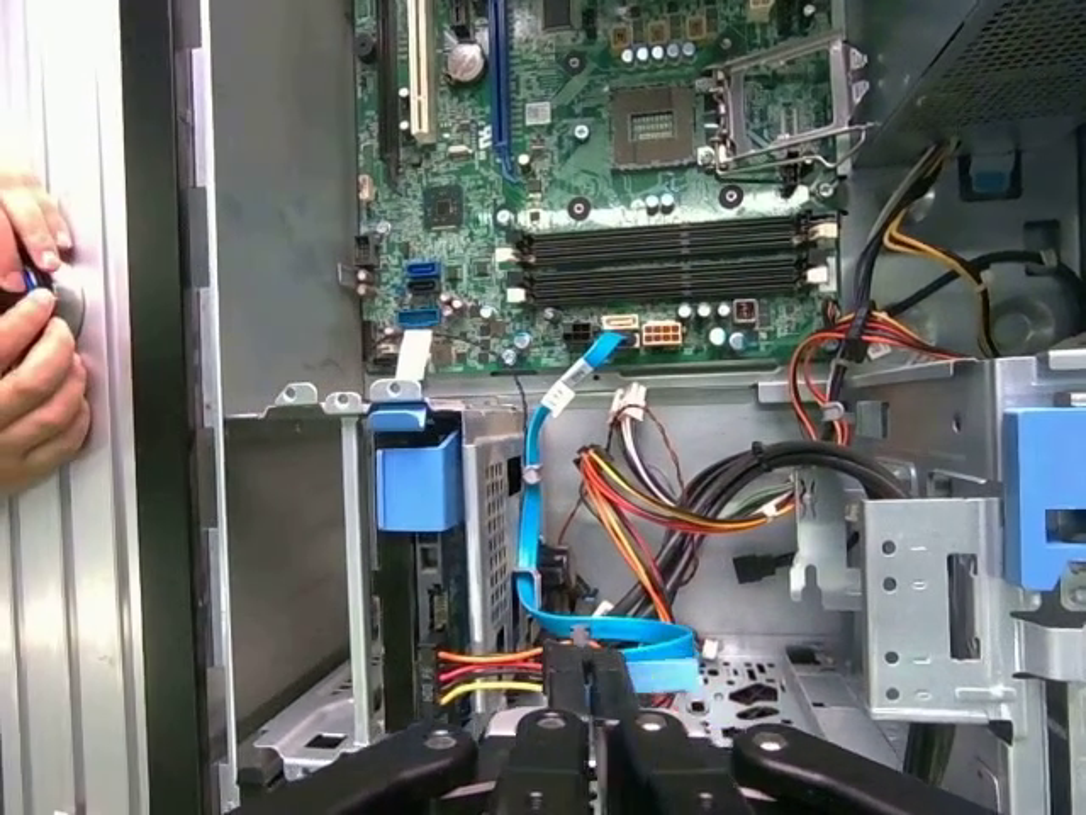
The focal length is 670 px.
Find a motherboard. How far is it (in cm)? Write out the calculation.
Location: (582, 168)
Edges: (358, 186), (837, 186)
Apparent size = 837 − 358 = 479 px
Physical size ≈ 24.1 cm
Depth = focal length × physical size ÷ apparent size = 670 × 24.1 ÷ 479 = 33.7 cm
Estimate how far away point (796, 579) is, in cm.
28.3
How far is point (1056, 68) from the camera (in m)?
0.24
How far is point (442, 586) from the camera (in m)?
0.21
